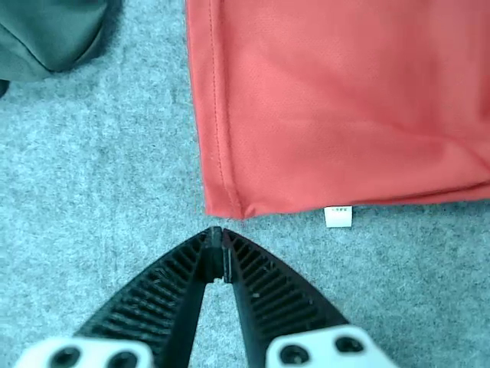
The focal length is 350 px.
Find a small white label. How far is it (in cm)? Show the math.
Location: (338, 217)
Opposite edges: (325, 217), (352, 216)
Size in the image = sqrt((352 - 325)^2 + (217 - 216)^2) = 27 px
Physical size ≈ 1.6 cm
Distance = focal length * physical size / size in the image = 350 * 1.6 / 27 = 20.7 cm
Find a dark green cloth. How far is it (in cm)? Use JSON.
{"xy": [53, 31], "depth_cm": 17.7}
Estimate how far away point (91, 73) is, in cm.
20.2
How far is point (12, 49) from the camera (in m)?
0.171
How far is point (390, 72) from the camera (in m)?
0.191
